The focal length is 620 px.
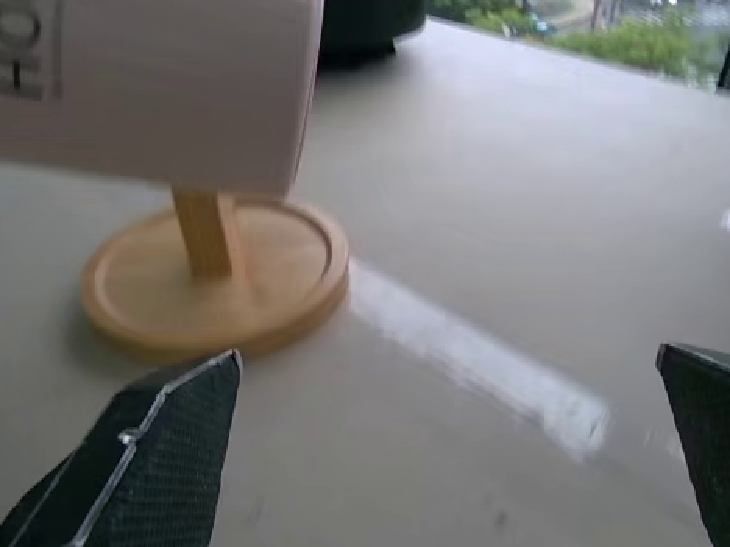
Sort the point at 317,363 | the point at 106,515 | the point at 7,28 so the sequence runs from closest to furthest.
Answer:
the point at 106,515 < the point at 7,28 < the point at 317,363

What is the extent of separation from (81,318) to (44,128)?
0.116 meters

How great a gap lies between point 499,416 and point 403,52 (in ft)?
1.406

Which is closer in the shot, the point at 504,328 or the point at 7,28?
the point at 7,28

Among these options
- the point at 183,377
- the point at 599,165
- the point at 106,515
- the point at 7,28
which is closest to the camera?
the point at 106,515

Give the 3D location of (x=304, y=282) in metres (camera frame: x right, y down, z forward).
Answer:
(-0.026, 0.004, 0.275)

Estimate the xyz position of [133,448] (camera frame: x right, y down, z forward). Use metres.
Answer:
(-0.025, 0.019, 0.067)

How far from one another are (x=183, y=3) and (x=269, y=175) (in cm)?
5.4

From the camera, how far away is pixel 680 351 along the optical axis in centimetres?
9.5

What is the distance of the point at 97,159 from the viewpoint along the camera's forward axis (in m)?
0.189

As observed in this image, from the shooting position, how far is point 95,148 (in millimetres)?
185

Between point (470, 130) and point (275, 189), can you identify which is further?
point (470, 130)

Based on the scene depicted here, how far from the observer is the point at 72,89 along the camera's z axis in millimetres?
173

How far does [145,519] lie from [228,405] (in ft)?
0.104

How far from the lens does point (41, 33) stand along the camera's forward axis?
16.5 centimetres

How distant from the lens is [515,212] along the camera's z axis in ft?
1.101

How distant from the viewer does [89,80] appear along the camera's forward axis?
17.2cm

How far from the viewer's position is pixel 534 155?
15.52 inches

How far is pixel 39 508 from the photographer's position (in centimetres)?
6.1

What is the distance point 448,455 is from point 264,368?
0.082 m

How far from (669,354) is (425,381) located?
143mm

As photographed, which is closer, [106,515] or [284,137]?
[106,515]

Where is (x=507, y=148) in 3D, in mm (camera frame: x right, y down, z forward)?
(94, -82, 404)
